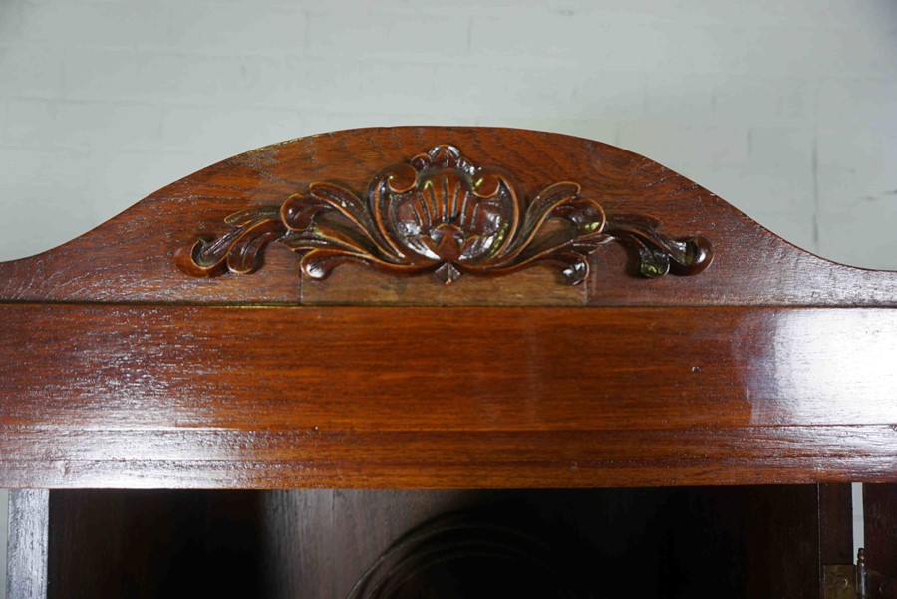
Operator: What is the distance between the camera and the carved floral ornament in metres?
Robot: about 0.747 m
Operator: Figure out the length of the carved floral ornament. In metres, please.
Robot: about 0.370 m
